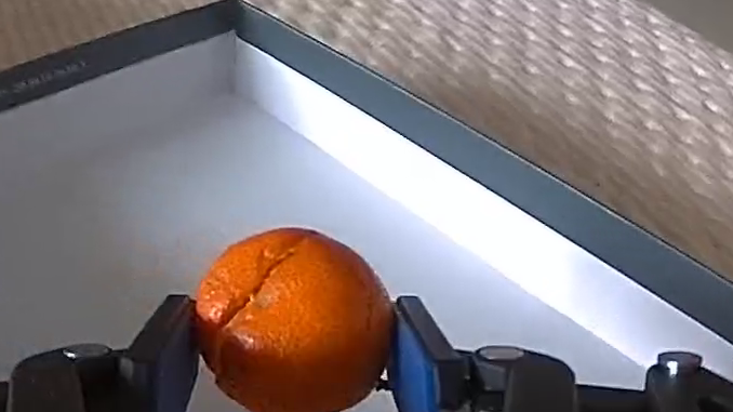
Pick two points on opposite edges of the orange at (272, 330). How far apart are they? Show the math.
Physical span ≈ 3.5 cm
Edges: (204, 355), (385, 292)
Apparent span = √((385 - 204)² + (355 - 292)²) = 192 px
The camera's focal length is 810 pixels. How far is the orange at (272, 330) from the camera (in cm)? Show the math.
Distance = focal length · physical span / apparent span = 810 · 3.5 / 192 = 14.8 cm
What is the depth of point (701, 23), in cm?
175.7
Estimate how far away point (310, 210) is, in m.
0.279
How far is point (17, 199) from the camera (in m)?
0.269
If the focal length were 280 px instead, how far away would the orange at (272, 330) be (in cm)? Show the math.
Distance = focal length · physical span / apparent span = 280 · 3.5 / 192 = 5.1 cm
